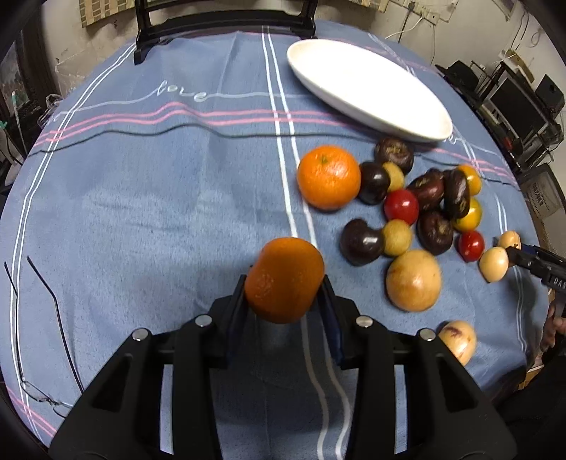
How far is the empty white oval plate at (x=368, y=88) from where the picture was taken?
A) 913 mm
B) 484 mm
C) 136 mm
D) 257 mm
D)
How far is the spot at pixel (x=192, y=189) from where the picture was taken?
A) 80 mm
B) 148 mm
B)
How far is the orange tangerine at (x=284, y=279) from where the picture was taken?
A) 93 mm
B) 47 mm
A)
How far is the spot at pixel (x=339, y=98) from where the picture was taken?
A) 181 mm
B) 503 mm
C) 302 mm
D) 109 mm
A)
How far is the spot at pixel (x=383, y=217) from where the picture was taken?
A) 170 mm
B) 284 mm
A)
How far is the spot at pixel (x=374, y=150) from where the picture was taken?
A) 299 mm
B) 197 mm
B)
